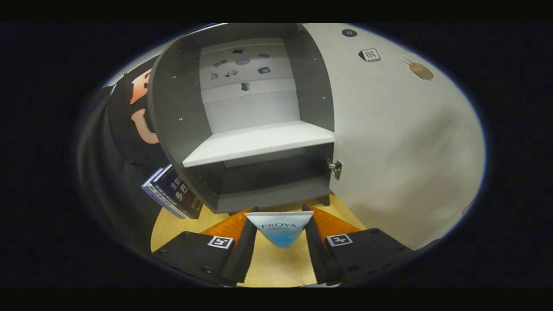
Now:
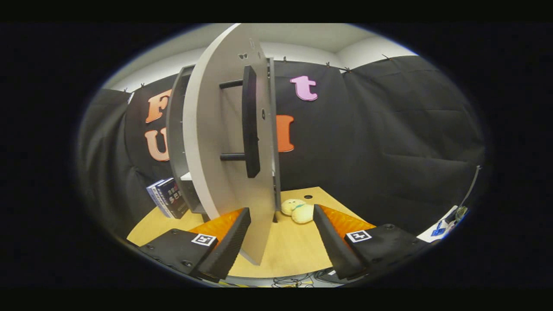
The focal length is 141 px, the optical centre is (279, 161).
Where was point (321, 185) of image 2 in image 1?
hidden
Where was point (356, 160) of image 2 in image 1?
hidden
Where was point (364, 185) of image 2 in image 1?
hidden
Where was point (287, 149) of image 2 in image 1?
hidden
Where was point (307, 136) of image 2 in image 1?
hidden
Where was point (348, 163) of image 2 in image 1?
hidden
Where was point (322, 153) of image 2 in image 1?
hidden
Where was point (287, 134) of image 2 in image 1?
hidden
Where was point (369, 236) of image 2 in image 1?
on the gripper
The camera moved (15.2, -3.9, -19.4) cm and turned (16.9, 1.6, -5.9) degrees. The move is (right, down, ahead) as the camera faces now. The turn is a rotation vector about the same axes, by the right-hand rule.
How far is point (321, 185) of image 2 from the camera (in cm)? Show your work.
In image 1: hidden, so can't triangulate
Depth ≈ 114.2 cm
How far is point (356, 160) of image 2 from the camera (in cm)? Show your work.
In image 1: hidden, so can't triangulate
Depth ≈ 111.3 cm
